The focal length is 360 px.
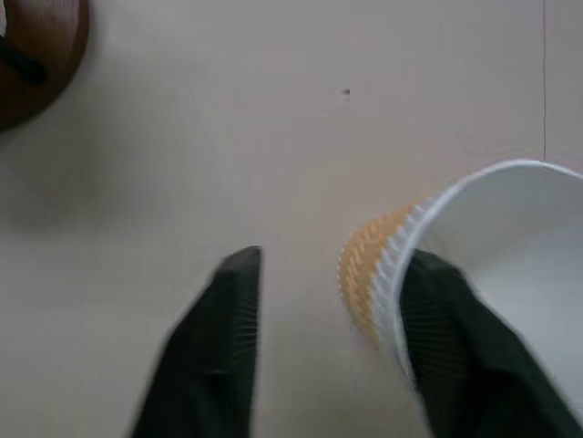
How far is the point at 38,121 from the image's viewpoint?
0.500 feet

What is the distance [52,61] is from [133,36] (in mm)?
35

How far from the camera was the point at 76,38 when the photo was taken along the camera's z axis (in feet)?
0.496

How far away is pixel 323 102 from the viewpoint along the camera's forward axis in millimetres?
178

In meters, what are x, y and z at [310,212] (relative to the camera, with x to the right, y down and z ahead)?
(0.011, -0.004, 0.173)

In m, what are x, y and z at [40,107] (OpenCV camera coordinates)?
(-0.103, -0.047, 0.149)

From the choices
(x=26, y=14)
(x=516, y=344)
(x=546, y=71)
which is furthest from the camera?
(x=546, y=71)

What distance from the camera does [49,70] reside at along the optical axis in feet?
0.484

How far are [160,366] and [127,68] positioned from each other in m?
0.143

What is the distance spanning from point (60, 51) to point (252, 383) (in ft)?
0.510

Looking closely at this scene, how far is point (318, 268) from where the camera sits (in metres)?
0.166

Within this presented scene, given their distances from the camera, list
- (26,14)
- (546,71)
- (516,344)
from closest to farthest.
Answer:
(516,344)
(26,14)
(546,71)

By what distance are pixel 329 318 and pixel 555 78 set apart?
0.631ft

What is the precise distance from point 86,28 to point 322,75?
10.8 centimetres

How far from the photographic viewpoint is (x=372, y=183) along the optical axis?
181 mm

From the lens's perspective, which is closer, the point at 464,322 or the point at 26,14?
the point at 464,322

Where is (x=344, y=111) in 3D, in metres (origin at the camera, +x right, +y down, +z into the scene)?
(0.029, -0.054, 0.180)

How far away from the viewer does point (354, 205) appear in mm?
179

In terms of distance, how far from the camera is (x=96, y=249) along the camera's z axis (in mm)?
154

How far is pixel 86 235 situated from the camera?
0.154m

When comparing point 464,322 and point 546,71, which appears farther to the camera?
point 546,71

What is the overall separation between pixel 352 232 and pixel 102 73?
135 millimetres

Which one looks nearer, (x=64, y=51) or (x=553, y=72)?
(x=64, y=51)
